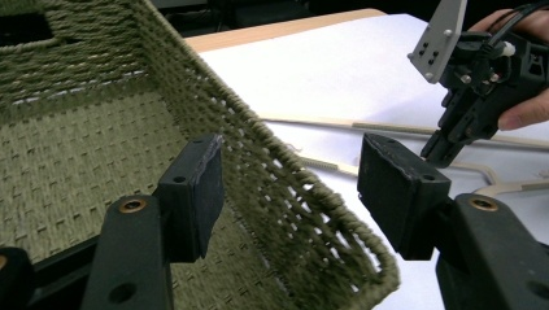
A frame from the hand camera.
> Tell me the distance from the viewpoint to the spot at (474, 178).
12.6 inches or so.
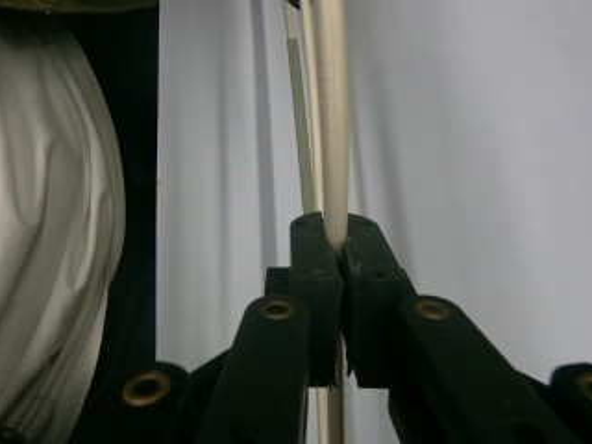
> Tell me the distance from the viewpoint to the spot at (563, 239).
9.1 inches or so.
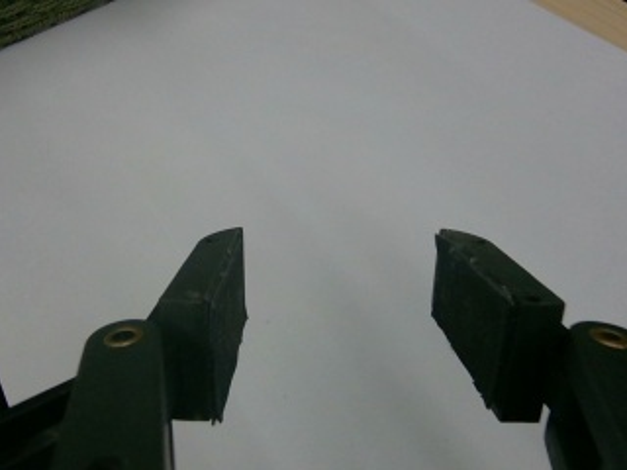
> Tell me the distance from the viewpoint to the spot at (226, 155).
12.1 inches or so.
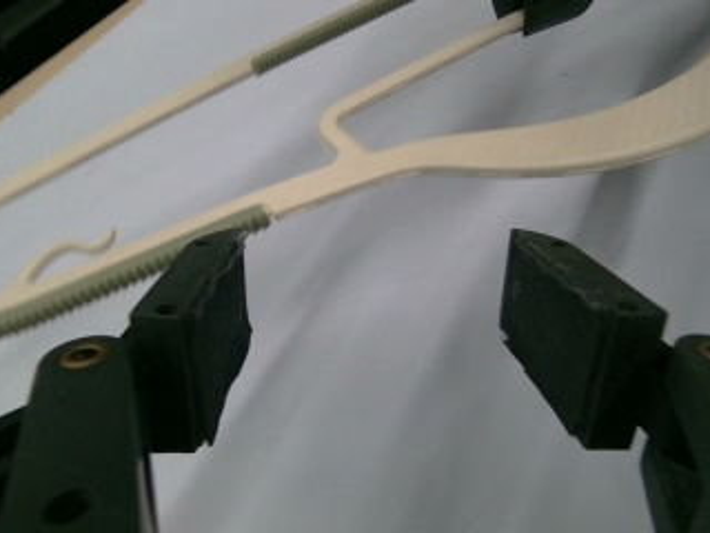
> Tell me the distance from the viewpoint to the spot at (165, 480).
6.3 inches or so.
